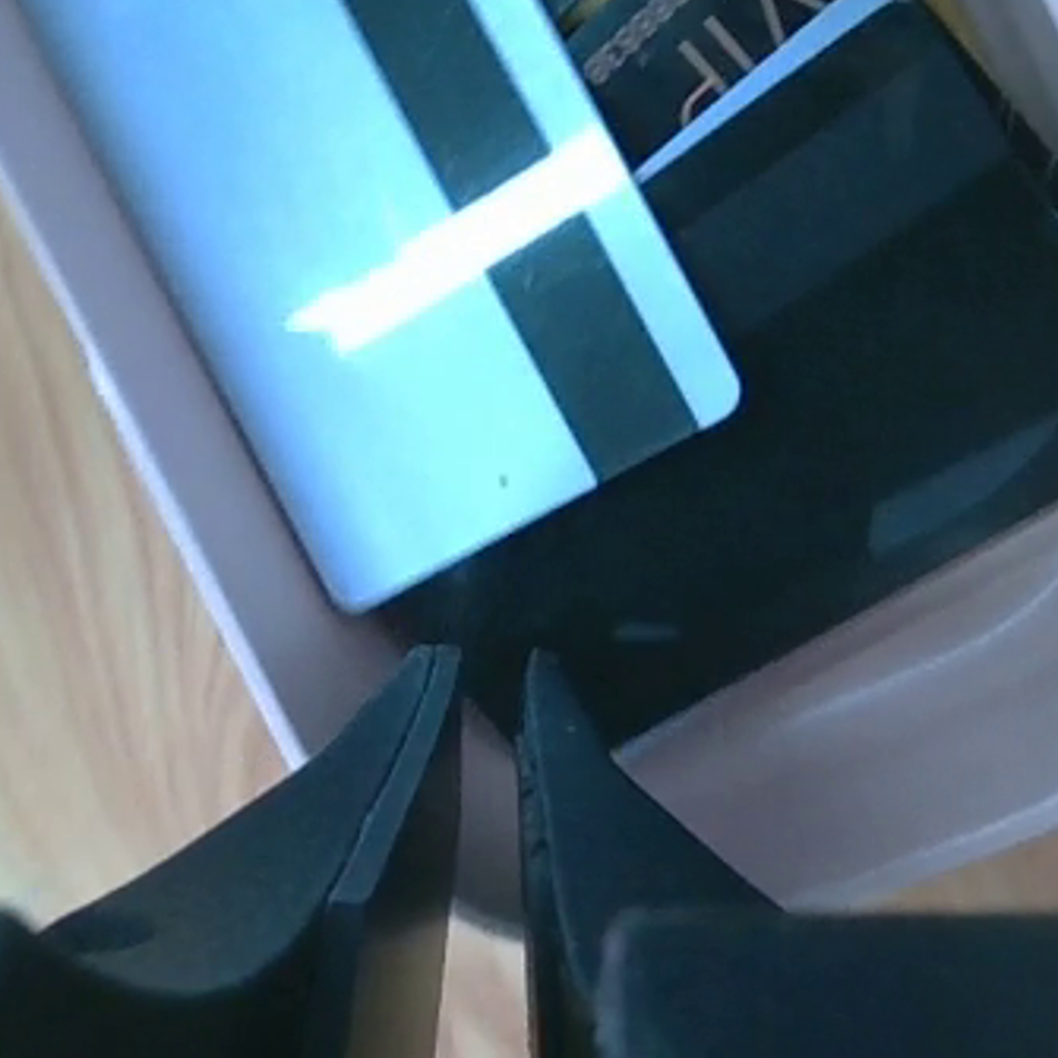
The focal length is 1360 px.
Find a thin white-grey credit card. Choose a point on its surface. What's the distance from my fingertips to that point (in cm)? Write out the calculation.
Where the fingertips would meet: pixel (480, 680), depth ≈ 14.9 cm
Thin white-grey credit card: pixel (421, 273), depth ≈ 14.6 cm
Forward = object depth - fingertip depth = 14.6 - 14.9 = -0.3 cm
Right of the fingertips ≈ -0.6 cm
Down from the fingertips ≈ -4.4 cm
Distance = √(forward² + right² + down²) = √((-0.3)² + (-0.6)² + (-4.4)²) = 4.5 cm
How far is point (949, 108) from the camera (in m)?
0.131
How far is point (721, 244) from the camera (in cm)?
13.9
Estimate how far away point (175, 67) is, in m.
0.149
